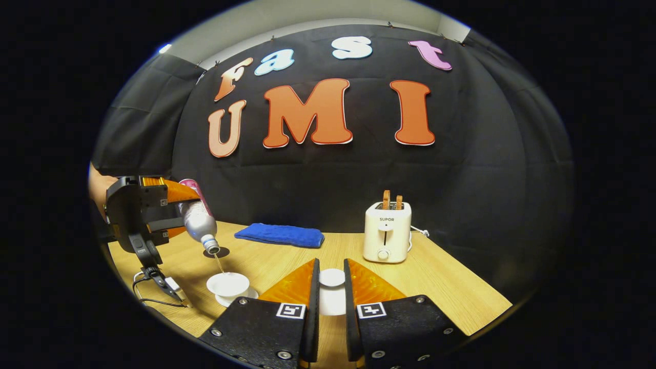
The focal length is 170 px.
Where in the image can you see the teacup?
(228, 283)

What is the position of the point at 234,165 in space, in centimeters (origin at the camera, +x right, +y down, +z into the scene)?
(-45.1, -12.6, 67.8)

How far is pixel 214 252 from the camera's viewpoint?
0.700 feet

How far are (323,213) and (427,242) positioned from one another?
42.0cm

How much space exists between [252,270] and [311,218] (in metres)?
0.36

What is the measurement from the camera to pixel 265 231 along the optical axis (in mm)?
638

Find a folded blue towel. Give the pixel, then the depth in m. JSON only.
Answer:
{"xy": [279, 234], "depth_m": 0.602}

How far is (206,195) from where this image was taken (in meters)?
0.75

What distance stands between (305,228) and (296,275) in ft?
1.89

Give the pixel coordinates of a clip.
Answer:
(167, 289)

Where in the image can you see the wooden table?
(451,292)

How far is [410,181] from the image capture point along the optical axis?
0.57 metres

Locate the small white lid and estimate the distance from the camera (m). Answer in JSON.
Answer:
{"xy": [332, 277], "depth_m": 0.116}

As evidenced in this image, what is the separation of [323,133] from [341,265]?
50.5 cm

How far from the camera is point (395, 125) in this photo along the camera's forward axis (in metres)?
0.53

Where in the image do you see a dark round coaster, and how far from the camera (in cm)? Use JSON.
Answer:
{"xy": [224, 252], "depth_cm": 44.6}

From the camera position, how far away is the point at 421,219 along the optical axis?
0.59 metres

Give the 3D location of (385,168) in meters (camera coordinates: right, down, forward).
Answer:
(0.204, -0.085, 0.577)

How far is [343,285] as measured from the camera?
106mm

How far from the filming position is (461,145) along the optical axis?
49.6cm

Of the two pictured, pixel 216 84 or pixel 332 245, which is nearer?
pixel 332 245

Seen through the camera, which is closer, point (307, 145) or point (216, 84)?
point (307, 145)
